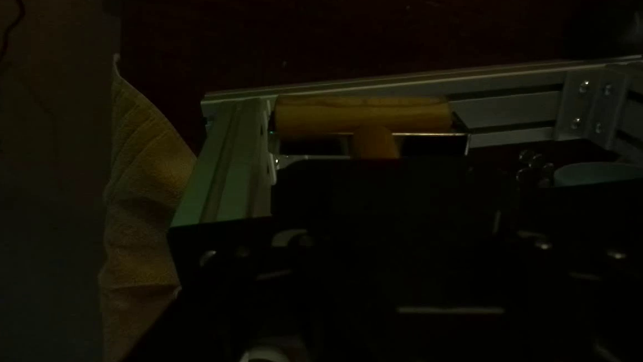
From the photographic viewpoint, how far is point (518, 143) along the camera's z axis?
0.48 meters

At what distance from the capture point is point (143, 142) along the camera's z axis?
1.420ft

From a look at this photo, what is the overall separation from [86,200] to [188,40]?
1128 millimetres

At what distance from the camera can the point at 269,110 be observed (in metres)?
0.40

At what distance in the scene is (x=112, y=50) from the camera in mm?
1112

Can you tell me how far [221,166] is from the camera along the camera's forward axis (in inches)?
10.41

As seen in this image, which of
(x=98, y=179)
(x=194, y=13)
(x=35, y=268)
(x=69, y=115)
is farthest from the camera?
(x=35, y=268)

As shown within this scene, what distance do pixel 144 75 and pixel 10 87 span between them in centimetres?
101.2

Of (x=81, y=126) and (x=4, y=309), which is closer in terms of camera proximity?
(x=81, y=126)

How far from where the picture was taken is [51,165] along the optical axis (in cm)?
125.9

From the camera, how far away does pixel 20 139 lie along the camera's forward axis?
1.22 m

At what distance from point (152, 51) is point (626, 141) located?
18.98 inches

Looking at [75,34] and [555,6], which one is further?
[75,34]

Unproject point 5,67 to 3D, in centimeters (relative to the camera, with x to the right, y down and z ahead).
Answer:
(-87.3, -31.5, 111.3)

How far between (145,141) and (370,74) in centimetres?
25.3

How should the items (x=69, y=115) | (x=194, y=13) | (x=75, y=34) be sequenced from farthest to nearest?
1. (x=69, y=115)
2. (x=75, y=34)
3. (x=194, y=13)

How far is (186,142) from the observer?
45.9cm

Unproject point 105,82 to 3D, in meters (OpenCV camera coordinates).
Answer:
(-0.616, -0.280, 1.151)

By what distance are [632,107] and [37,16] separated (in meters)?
1.29

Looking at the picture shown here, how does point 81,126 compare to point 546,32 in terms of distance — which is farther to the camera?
point 81,126

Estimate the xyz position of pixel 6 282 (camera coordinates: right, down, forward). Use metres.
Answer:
(-1.119, 0.360, 1.439)

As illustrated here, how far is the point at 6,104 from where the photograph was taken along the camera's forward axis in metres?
1.16

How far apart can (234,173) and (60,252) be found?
145.2 cm
